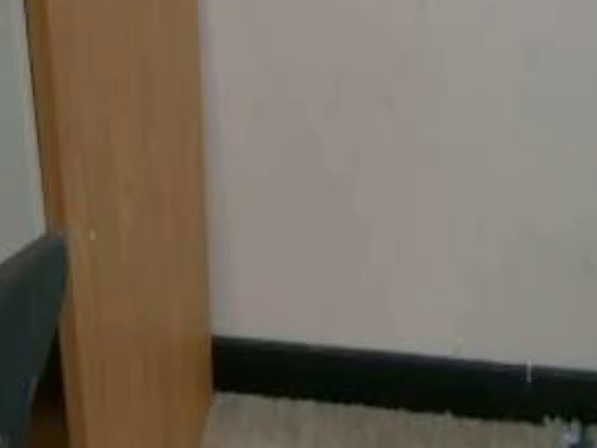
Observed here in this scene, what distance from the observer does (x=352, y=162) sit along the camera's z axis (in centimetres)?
65.1

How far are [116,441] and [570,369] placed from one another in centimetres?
42.9

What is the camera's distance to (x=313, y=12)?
0.612 metres

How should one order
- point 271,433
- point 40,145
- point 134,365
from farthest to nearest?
point 271,433, point 134,365, point 40,145

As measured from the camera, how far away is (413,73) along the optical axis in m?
0.617

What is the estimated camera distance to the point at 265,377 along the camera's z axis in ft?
2.418

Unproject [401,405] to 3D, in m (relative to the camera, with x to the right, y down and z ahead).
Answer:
(0.101, 0.133, 0.723)

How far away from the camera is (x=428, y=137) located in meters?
0.632

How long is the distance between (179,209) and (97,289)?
0.544 feet

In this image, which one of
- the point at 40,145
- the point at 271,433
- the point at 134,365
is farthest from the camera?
the point at 271,433

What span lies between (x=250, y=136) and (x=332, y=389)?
211 mm

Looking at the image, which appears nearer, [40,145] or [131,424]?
[40,145]

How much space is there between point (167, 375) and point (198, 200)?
0.415 feet

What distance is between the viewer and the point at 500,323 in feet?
2.232

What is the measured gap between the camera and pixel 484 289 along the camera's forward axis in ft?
2.202

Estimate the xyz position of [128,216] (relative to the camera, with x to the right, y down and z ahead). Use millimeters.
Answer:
(-111, -4, 476)

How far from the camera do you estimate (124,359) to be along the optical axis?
0.480 meters

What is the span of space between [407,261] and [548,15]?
207 mm

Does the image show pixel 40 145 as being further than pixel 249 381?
No

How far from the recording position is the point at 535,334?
678mm

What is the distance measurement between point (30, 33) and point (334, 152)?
0.341 meters

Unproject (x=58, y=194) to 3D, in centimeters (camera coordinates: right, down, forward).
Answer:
(-12.6, -1.2, 38.1)

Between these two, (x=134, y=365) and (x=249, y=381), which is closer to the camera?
(x=134, y=365)
